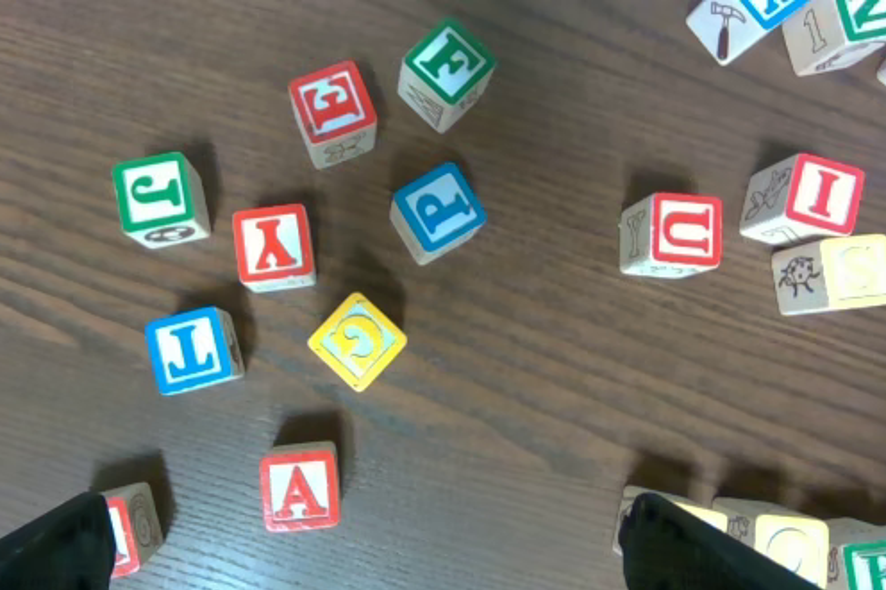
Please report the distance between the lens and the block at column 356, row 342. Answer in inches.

9.2 in

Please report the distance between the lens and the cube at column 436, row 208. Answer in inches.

9.4 in

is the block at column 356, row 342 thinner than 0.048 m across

Yes

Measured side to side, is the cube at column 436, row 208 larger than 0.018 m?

Yes

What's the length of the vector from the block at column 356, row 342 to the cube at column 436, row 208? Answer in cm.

6.4 cm

